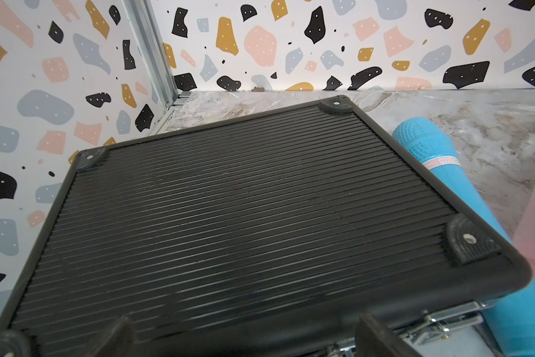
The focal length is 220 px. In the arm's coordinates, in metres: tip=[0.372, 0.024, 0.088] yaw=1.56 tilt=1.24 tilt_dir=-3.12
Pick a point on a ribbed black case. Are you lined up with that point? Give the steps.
Ribbed black case: pixel (239, 215)
Spot straight below the gripper: (247, 335)
Offset right in the picture ≈ -0.004 m
Offset up in the picture ≈ 0.068 m
Picture right, in the arm's axes = (cos(yaw), sin(yaw)) = (cos(1.56), sin(1.56)) = (0.011, 1.000)
Picture up, in the arm's axes = (-sin(yaw), cos(yaw)) = (-1.000, 0.011)
Move = offset right × picture right + offset up × picture up = -0.004 × (0.011, 1.000) + 0.068 × (-1.000, 0.011) = (-0.068, -0.003) m
Target = tip + move = (0.372, 0.024) + (-0.068, -0.003) = (0.304, 0.021) m
Distance to move = √((-0.068)² + (-0.003)²) = 0.068 m
Lined up (within 0.02 m)? 0.068 ≥ 0.02, so no
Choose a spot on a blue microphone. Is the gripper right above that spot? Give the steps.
Blue microphone: pixel (438, 156)
Spot straight below the gripper: (247, 335)
Offset right in the picture ≈ 0.173 m
Offset up in the picture ≈ 0.134 m
Picture right, in the arm's axes = (cos(yaw), sin(yaw)) = (cos(1.56), sin(1.56)) = (0.011, 1.000)
Picture up, in the arm's axes = (-sin(yaw), cos(yaw)) = (-1.000, 0.011)
Move = offset right × picture right + offset up × picture up = 0.173 × (0.011, 1.000) + 0.134 × (-1.000, 0.011) = (-0.132, 0.174) m
Target = tip + move = (0.372, 0.024) + (-0.132, 0.174) = (0.240, 0.198) m
Distance to move = √((-0.132)² + 0.174²) = 0.218 m
Lined up (within 0.02 m)? 0.218 ≥ 0.02, so no
